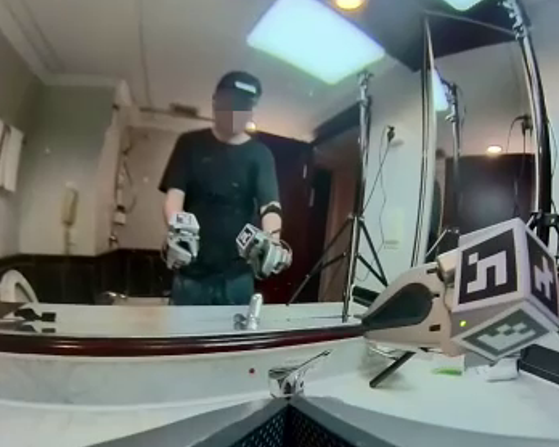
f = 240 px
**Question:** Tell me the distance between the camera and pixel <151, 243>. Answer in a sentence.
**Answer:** It's about 2.059 metres away.

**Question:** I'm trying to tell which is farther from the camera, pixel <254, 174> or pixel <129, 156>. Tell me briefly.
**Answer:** Farther: pixel <129, 156>

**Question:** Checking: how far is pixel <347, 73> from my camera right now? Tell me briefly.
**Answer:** Somewhere near 0.926 metres.

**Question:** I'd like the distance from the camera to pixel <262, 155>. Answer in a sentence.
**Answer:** Pixel <262, 155> sits about 1.148 metres away.

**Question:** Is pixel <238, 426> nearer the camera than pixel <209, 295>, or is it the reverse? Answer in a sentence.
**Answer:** Pixel <238, 426> is closest.

